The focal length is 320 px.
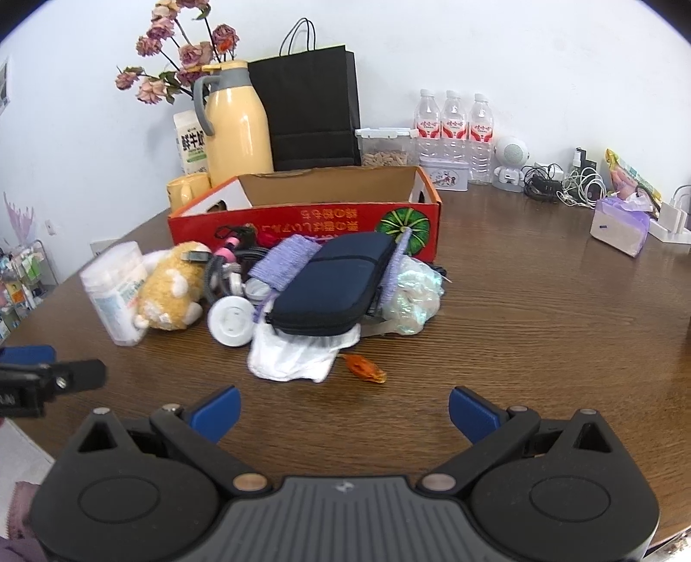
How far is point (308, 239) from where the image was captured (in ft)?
1.059

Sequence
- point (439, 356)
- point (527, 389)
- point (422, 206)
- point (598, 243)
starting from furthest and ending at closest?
point (598, 243) > point (422, 206) > point (439, 356) > point (527, 389)

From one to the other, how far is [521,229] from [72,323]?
0.658 meters

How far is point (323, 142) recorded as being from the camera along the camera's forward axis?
0.635 metres

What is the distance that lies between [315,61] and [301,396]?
2.203 feet

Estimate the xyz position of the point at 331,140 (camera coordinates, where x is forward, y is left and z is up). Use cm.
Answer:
(62.9, 3.1, 37.2)

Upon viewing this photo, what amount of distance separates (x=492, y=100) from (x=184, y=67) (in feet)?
2.303

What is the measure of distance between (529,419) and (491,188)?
0.714 m

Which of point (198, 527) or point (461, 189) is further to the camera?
point (461, 189)

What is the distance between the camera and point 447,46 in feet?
1.735

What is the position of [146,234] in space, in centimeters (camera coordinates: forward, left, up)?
(54.1, 39.9, 15.6)

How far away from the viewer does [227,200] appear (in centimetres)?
48.4

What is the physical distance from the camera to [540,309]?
26.9cm

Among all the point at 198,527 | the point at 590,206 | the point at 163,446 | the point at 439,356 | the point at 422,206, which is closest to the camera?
the point at 198,527

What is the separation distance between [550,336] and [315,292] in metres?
0.203

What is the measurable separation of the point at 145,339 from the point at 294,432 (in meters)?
0.187

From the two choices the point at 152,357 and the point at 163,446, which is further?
the point at 152,357

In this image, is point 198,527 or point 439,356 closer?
point 198,527

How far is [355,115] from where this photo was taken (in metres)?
0.628

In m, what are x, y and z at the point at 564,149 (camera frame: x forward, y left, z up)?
(0.596, -0.551, 0.411)

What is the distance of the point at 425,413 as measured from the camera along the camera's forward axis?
0.192 metres

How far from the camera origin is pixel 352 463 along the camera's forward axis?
6.57 inches

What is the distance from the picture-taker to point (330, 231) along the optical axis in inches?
13.30
